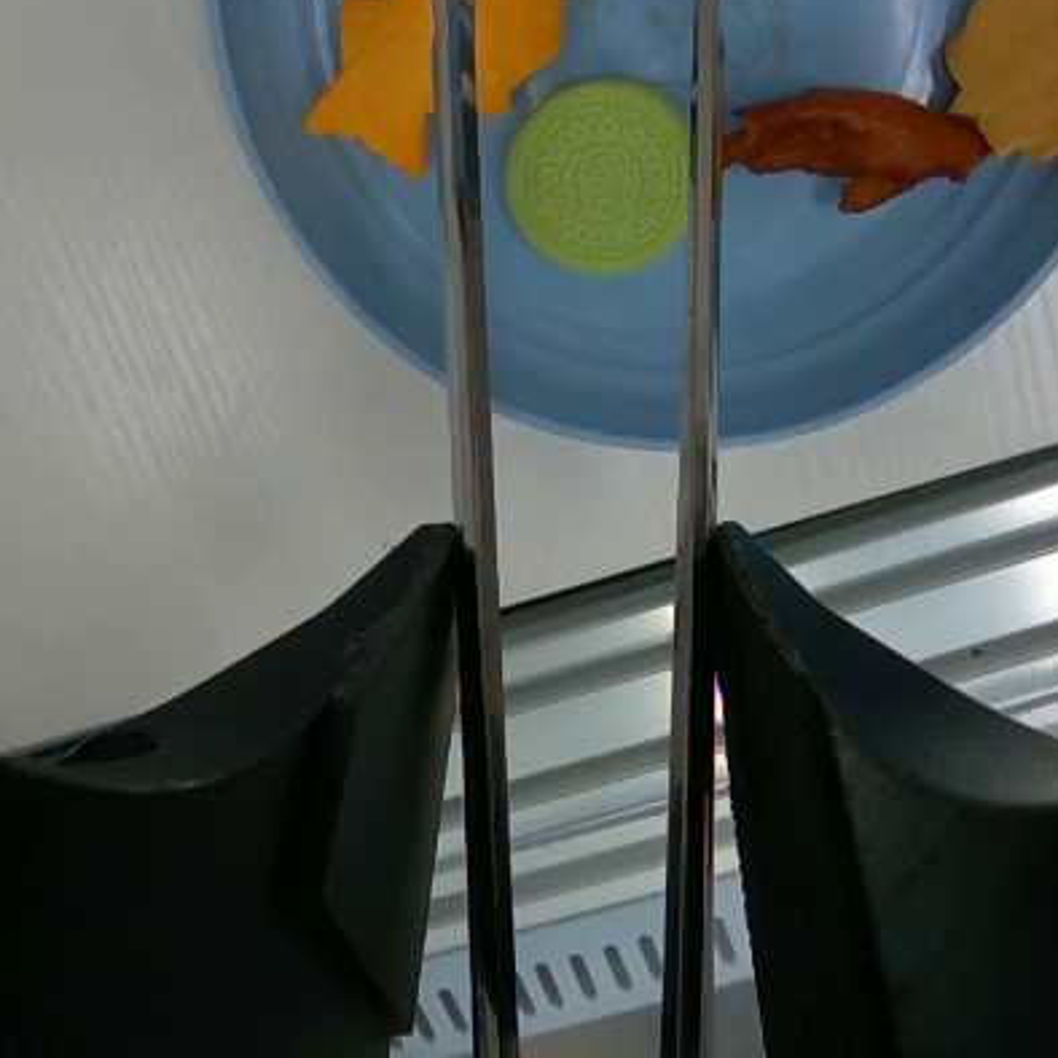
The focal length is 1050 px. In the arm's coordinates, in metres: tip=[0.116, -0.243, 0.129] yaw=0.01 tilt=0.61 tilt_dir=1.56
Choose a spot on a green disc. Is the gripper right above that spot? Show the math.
Green disc: pixel (597, 178)
Spot straight below the gripper: (578, 379)
Gap right in the picture: about 0.004 m
Gap up in the picture: about 0.047 m
Picture right, in the arm's axes = (cos(yaw), sin(yaw)) = (cos(0.01), sin(0.01)) = (1.000, 0.010)
Picture up, in the arm's axes = (-sin(yaw), cos(yaw)) = (-0.010, 1.000)
Move = gap right * picture right + gap up * picture up = 0.004 * (1.000, 0.010) + 0.047 * (-0.010, 1.000) = (0.004, 0.047) m
Goal = tip + move = (0.116, -0.243) + (0.004, 0.047) = (0.120, -0.196) m
Distance to move = sqrt(0.004^2 + 0.047^2) = 0.047 m
Lined up (within 0.02 m)? 0.047 >= 0.02, so no
